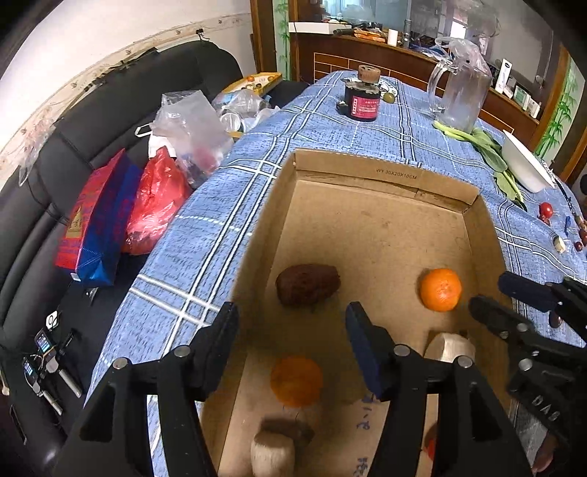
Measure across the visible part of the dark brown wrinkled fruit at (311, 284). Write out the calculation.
Real size ≈ 4.5 cm
Endpoints: (276, 287), (340, 283)
Apparent size = √((340 − 276)² + (287 − 283)²) = 64 px
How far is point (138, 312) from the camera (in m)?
0.15
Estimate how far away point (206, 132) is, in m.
0.54
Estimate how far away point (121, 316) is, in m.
0.15
